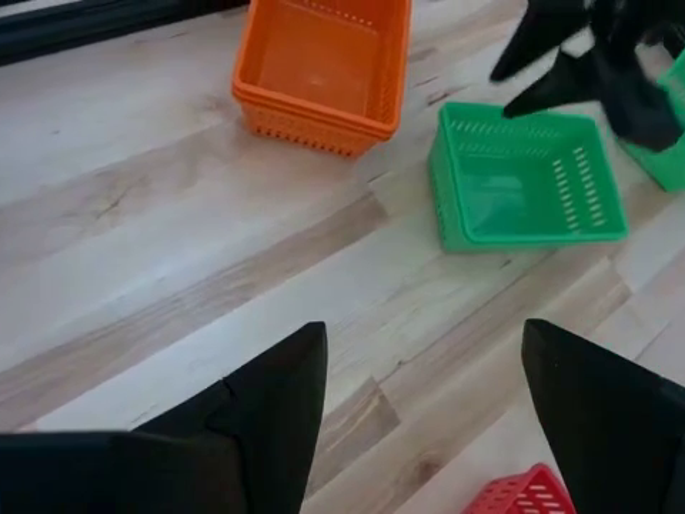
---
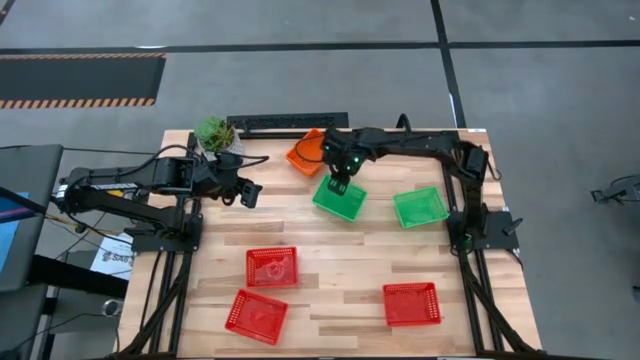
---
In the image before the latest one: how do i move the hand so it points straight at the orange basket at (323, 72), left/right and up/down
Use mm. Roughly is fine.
Left: 61 millimeters and up: 73 millimeters
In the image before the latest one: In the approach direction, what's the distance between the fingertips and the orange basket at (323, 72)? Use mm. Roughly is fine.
Around 320 millimeters
